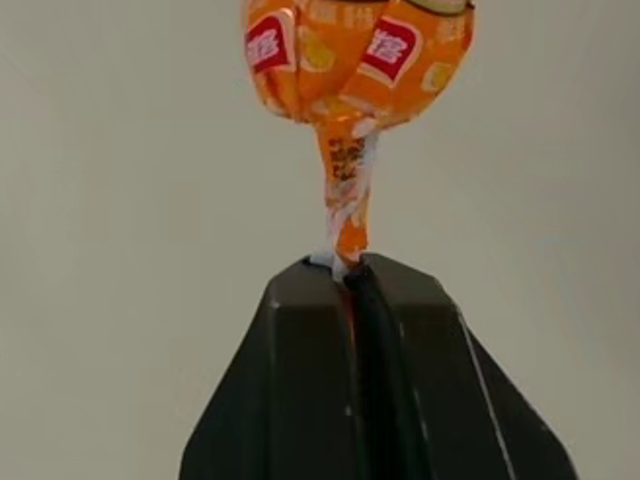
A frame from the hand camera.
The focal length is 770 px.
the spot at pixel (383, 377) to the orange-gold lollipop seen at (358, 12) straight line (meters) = 0.048
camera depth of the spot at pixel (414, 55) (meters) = 0.099
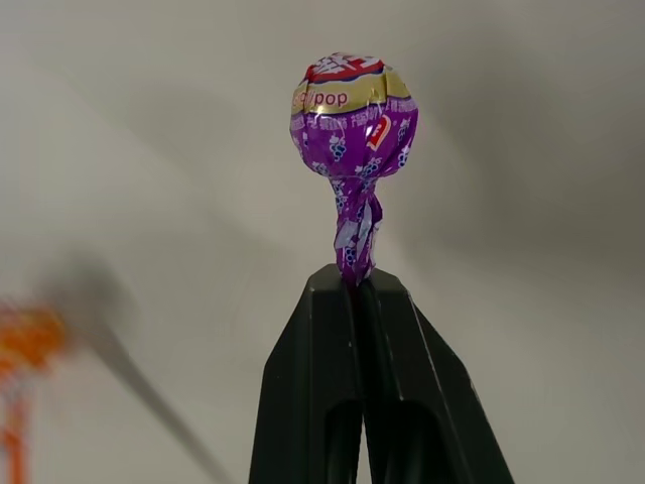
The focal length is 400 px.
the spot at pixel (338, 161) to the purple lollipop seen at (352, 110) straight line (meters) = 0.011
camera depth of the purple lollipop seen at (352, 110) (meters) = 0.082
